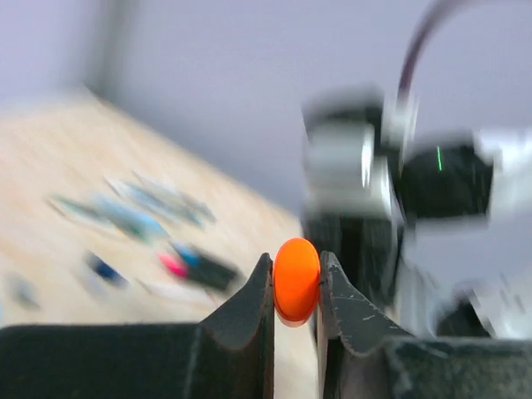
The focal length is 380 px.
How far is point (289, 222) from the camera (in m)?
0.709
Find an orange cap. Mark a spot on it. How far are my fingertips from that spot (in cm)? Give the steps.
Where the fingertips would meet: at (300, 261), depth: about 14.9 cm
Orange cap: at (297, 259), depth: about 12.2 cm
Ahead = object depth - fingertip depth = 12.2 - 14.9 = -2.7 cm
Right of the fingertips: about -0.1 cm
Down from the fingertips: about -0.4 cm
Total distance = sqrt(ahead^2 + right^2 + down^2) = sqrt((-2.7)^2 + (-0.1)^2 + (-0.4)^2) = 2.7 cm
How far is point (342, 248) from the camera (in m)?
0.255
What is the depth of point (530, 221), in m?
0.698
